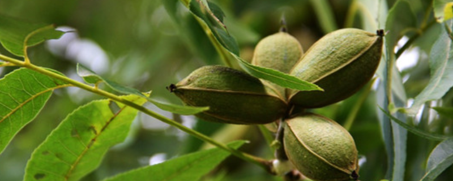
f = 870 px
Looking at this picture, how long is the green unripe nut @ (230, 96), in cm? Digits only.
4.6
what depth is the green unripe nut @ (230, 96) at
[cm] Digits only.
34.3
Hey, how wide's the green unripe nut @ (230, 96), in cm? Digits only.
2.1
